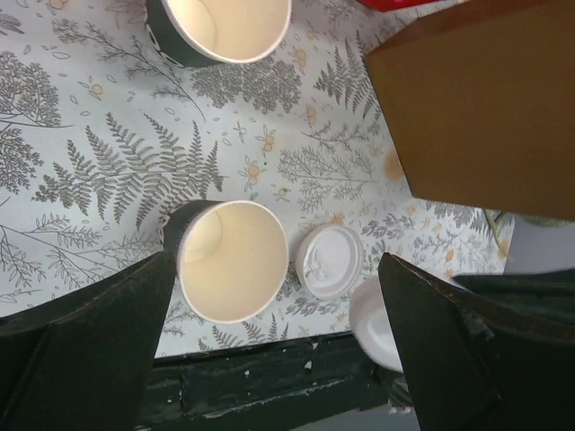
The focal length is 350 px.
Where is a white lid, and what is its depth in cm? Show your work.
Position in the image: (330, 253)
Opposite edges: (329, 224), (329, 298)
Size in the image = 298 - 224 = 74 px
Actual size: about 9.1 cm
Distance from the camera = focal length * actual size / size in the image = 350 * 9.1 / 74 = 43.0 cm
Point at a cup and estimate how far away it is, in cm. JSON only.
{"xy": [230, 39], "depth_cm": 28.4}
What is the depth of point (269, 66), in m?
0.352
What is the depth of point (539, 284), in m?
0.168
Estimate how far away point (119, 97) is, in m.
0.289
